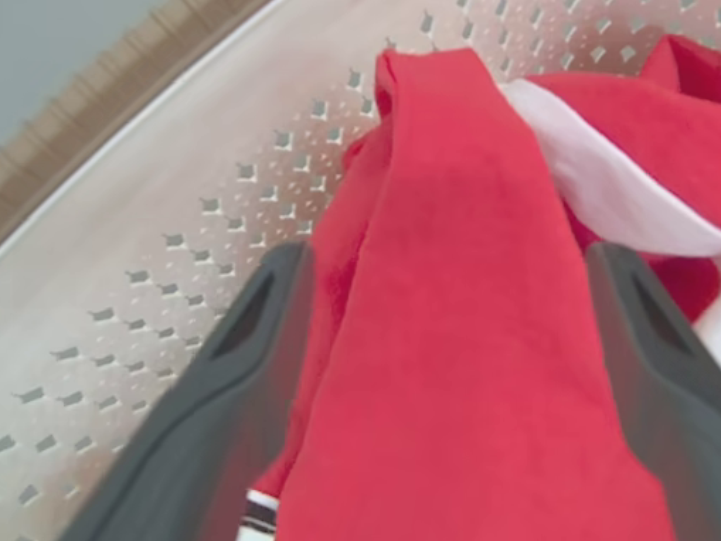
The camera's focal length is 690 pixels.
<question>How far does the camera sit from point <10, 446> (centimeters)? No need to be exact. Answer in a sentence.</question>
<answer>The distance from the camera to point <10, 446> is 22 cm.</answer>
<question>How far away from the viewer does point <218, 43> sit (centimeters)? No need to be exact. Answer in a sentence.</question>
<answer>Looking through the camera, point <218, 43> is about 17 cm away.</answer>
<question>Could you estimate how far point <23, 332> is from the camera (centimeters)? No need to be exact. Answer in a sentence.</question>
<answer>From the lens, point <23, 332> is about 20 cm away.</answer>
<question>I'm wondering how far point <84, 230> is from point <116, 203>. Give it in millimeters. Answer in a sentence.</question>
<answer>Point <116, 203> and point <84, 230> are 10 mm apart.</answer>
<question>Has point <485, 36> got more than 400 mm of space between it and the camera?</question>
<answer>nope</answer>
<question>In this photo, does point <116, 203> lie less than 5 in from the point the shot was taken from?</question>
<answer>nope</answer>
